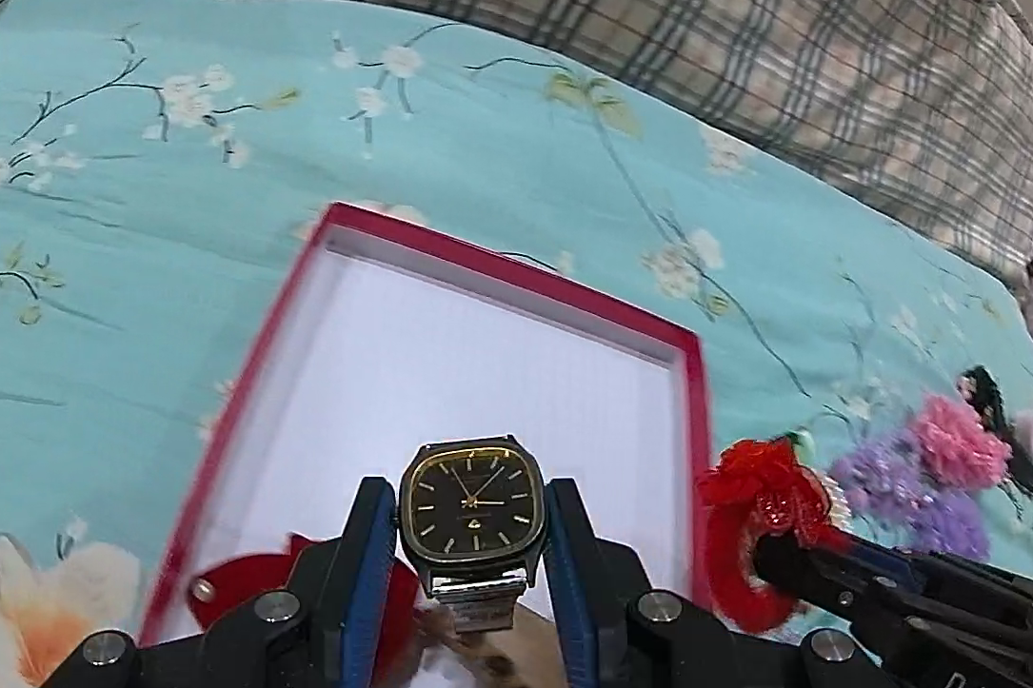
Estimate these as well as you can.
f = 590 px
Q: I'd like the distance from the camera to the red-rimmed box. (Unit: metres) Leave out the unit.
A: 0.278
Q: I'd like the distance from the camera to the square dark-faced watch. (Unit: metres) Leave out the unit.
A: 0.113
Q: How much is the width of the square dark-faced watch in metres? Leave out the unit.
A: 0.027
Q: How far off is the square dark-faced watch @ <470, 500> from the red-rimmed box @ <401, 336> in metres? Leave out the unit.
A: 0.172
